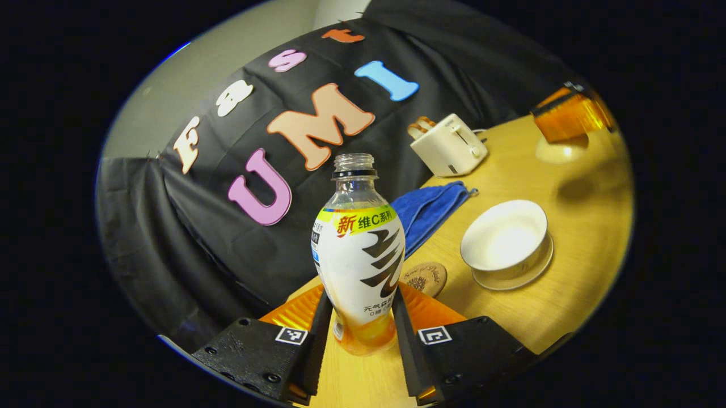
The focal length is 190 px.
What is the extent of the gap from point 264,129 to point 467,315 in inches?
33.45

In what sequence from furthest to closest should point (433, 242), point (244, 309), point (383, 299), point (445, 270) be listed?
point (244, 309)
point (433, 242)
point (445, 270)
point (383, 299)

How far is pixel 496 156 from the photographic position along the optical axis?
0.369 metres

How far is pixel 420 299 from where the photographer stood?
10.2cm

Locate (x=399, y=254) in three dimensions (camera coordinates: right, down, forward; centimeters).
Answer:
(2.1, 3.1, 10.0)

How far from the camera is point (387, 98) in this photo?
2.116 feet

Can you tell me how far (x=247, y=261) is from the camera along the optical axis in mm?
636

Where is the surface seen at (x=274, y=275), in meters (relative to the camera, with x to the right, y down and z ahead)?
(-0.372, 0.324, 0.657)

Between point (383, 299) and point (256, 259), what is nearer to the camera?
point (383, 299)

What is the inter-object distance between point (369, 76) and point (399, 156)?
452mm

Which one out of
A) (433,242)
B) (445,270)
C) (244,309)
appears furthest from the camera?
(244,309)

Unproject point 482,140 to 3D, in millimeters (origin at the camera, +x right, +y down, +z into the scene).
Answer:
(487, -311, 568)

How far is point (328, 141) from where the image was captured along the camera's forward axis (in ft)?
2.065

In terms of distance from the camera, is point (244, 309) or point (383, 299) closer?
point (383, 299)

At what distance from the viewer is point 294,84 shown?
589 mm

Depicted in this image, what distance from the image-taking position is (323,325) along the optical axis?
0.082m

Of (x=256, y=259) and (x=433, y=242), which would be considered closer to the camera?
(x=433, y=242)

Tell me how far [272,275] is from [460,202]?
29.44 inches

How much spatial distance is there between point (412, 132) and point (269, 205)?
613mm

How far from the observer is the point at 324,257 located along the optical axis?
0.095 m

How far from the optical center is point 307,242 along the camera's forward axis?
67.9 cm

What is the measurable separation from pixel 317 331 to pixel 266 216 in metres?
0.689

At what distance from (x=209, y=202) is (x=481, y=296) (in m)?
0.952
